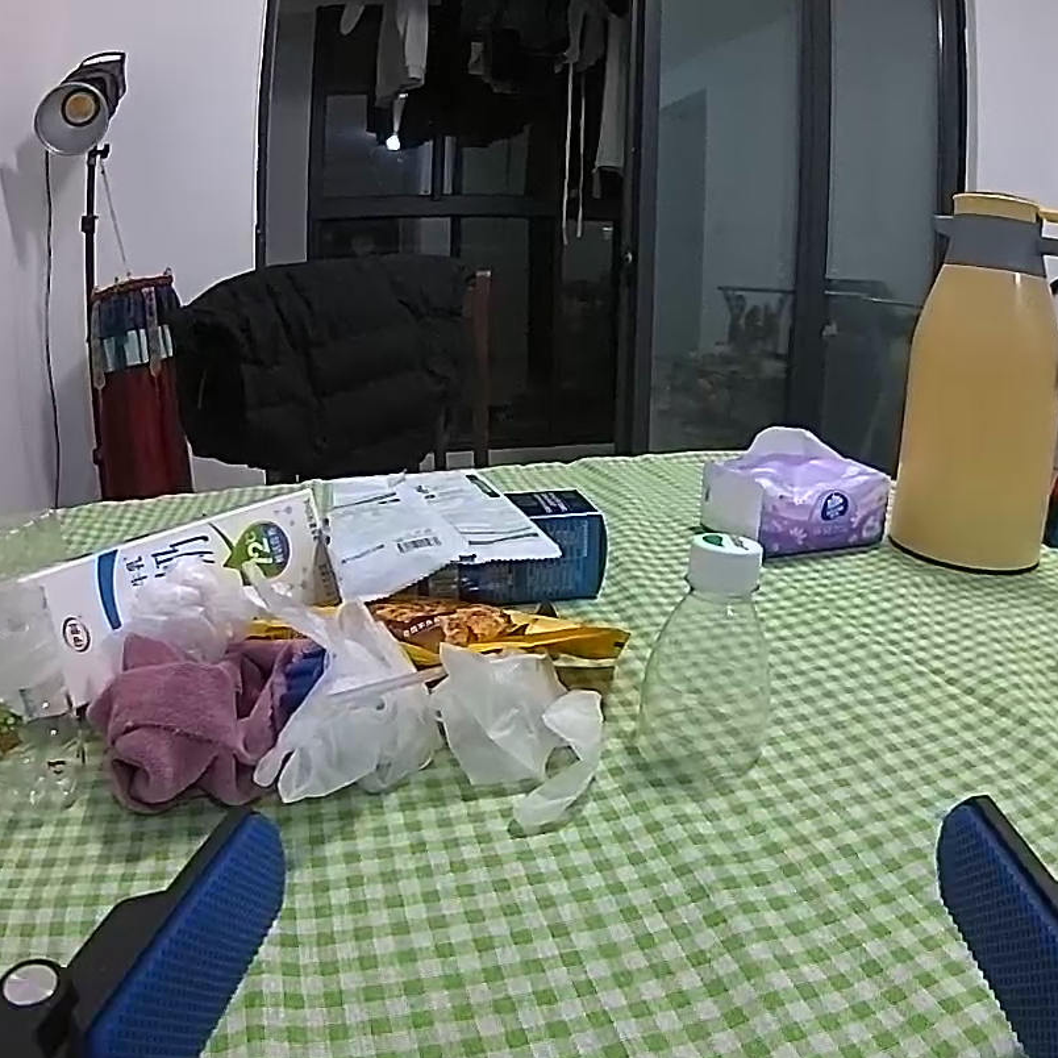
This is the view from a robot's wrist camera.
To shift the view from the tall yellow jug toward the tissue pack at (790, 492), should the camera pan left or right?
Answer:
left
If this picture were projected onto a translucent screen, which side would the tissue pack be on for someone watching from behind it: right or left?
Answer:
left
